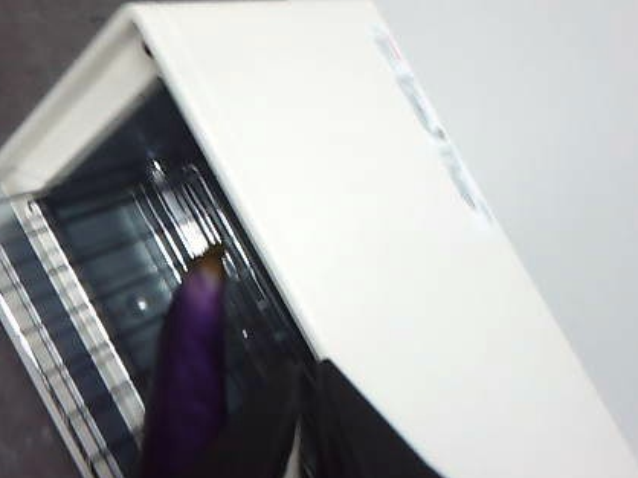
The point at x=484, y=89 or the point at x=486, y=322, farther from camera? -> Probably the point at x=484, y=89.
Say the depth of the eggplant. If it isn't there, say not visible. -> Somewhere near 347 millimetres.
